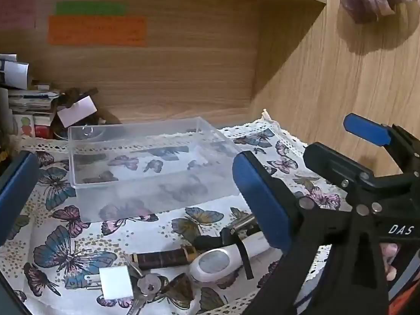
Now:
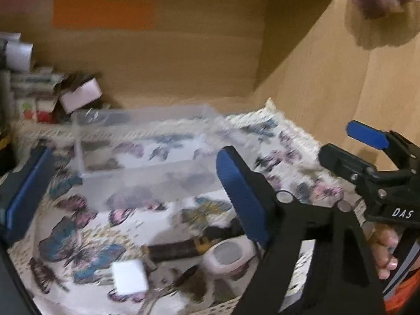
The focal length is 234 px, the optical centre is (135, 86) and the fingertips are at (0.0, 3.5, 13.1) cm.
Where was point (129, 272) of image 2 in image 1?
[115, 278]
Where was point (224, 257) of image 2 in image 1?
[211, 266]
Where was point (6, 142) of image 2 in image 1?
[5, 155]
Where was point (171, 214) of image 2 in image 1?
[162, 224]
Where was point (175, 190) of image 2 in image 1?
[167, 201]
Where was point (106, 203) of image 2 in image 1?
[99, 213]
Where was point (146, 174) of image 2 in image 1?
[139, 185]
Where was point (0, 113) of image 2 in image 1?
out of view
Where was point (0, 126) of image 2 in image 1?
out of view
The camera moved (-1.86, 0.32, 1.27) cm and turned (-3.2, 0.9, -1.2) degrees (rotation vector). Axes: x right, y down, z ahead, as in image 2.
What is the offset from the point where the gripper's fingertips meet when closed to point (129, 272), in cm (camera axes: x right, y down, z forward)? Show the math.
In image 1: (115, 278)
Lens distortion: too large to triangulate
Depth ~ 16.0 cm
Right of the camera ~ -0.6 cm
Down from the camera ~ 16.7 cm
From the fingertips = (right, down, depth) - fingertips = (-0.6, 16.7, 16.0) - (0.0, 3.5, 13.1) = (-0.6, 13.2, 2.9) cm
If I closed now, would that point be between the fingertips? no
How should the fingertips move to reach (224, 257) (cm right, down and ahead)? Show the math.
In image 1: (211, 266)
Lens distortion: too large to triangulate
Depth ~ 17.8 cm
Right of the camera ~ 9.1 cm
Down from the camera ~ 17.6 cm
From the fingertips = (right, down, depth) - fingertips = (9.1, 17.6, 17.8) - (0.0, 3.5, 13.1) = (9.1, 14.1, 4.7) cm
If I closed now, would that point be between the fingertips? no
